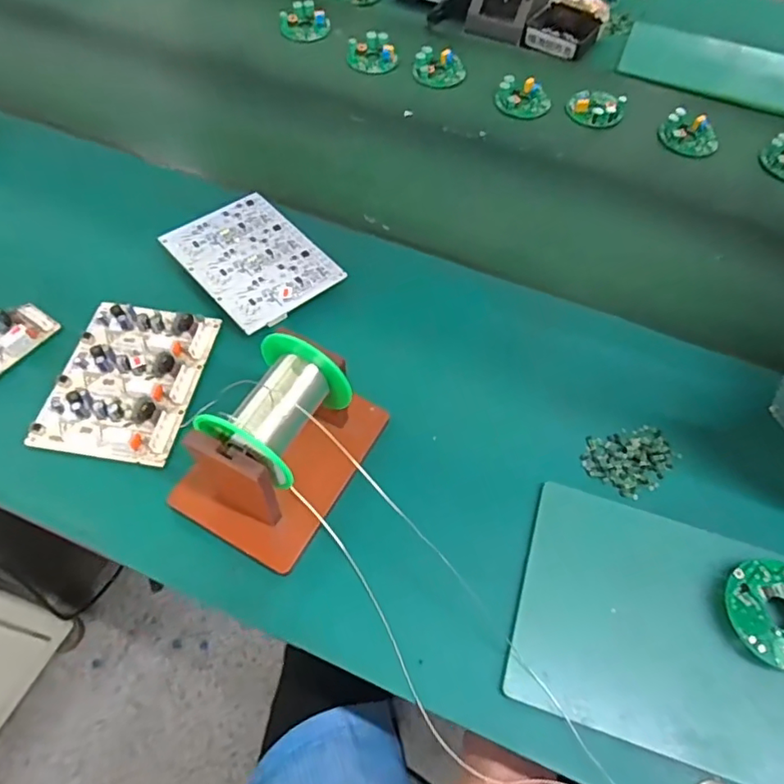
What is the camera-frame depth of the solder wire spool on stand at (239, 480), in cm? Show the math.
Edge pixels: (350, 389), (244, 552)
Physical size across the line of sight ≈ 13.0 cm
Size in the image = √((350 - 244)² + (552 - 389)²) = 194 px
Focal length ≈ 560 px
Distance from the camera = focal length × physical size / size in the image = 560 × 13.0 / 194 = 37.5 cm
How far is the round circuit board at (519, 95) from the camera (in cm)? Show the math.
Edge pixels: (494, 99), (550, 99)
Physical size across the line of sight ≈ 6.7 cm
Size in the image = 550 - 494 = 56 px
Distance from the camera = focal length × physical size / size in the image = 560 × 6.7 / 56 = 67.0 cm
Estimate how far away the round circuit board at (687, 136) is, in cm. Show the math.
Edge pixels: (656, 133), (715, 133)
Physical size across the line of sight ≈ 6.8 cm
Size in the image = 715 - 656 = 59 px
Distance from the camera = focal length × physical size / size in the image = 560 × 6.8 / 59 = 64.5 cm
